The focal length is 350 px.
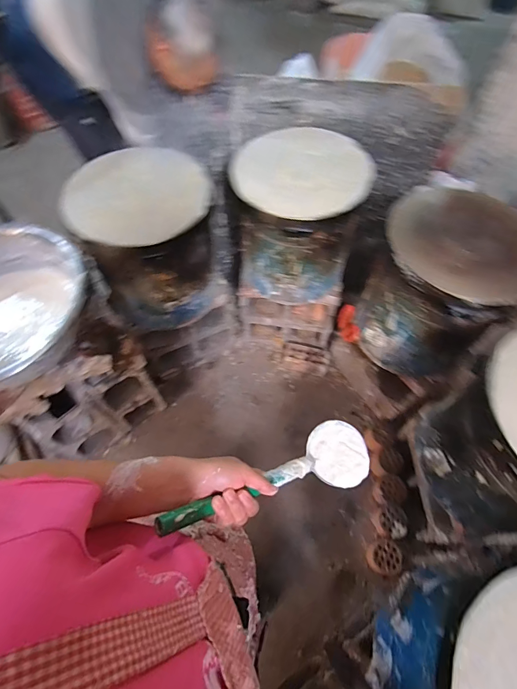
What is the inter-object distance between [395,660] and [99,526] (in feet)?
2.050

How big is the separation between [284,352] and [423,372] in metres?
0.527

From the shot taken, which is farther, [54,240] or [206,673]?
[54,240]

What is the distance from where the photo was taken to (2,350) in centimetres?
82.9

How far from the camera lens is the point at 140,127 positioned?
1004 millimetres

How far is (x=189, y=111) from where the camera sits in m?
1.025

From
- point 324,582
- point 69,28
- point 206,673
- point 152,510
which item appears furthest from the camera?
point 324,582

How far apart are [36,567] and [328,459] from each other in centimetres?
40.0

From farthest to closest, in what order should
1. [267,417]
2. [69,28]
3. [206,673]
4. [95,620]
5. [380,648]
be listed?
[267,417] > [69,28] > [380,648] > [206,673] > [95,620]

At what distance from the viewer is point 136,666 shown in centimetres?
17.9

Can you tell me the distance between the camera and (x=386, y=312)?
2.893 ft

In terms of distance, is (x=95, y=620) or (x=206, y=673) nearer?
(x=95, y=620)

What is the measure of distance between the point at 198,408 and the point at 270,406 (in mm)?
274

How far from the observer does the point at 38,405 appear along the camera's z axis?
83.1 cm

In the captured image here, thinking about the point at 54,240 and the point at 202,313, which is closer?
the point at 54,240

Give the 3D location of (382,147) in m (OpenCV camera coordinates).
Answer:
(0.389, -0.618, 1.109)

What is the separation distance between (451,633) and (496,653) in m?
0.053

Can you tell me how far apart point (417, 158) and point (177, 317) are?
2.987 ft

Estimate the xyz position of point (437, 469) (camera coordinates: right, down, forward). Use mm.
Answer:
(386, 271, 760)

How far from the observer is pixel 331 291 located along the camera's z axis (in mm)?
1132

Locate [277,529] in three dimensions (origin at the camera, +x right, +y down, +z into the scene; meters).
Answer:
(0.059, 0.573, 1.088)

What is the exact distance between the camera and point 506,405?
24.43 inches

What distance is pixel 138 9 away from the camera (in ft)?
2.816
